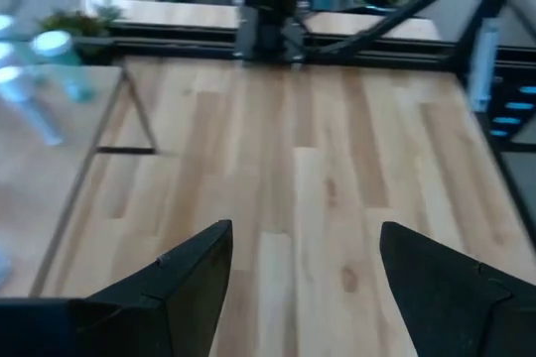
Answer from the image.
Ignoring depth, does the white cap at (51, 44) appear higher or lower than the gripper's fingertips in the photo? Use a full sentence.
In the photo, the white cap at (51, 44) appears higher than the gripper's fingertips.
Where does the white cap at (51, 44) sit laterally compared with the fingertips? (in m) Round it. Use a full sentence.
Lining my fingers up with the white cap at (51, 44) takes a sideways move of 0.22 m to the left.
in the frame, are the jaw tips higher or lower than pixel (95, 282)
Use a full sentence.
In the frame, the jaw tips appear higher than pixel (95, 282).
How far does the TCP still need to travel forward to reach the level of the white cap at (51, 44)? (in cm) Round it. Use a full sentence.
In the pointing direction, the distance still to close between the jaws and the white cap at (51, 44) is 21 cm.
